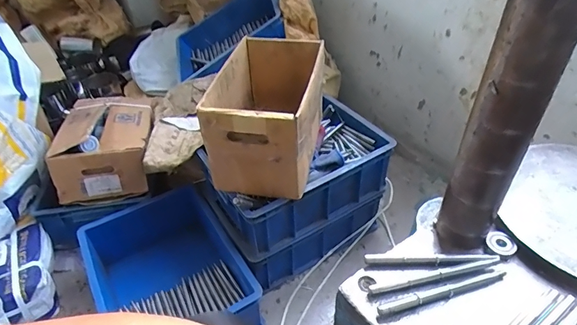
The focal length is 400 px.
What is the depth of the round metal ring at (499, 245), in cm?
49.8
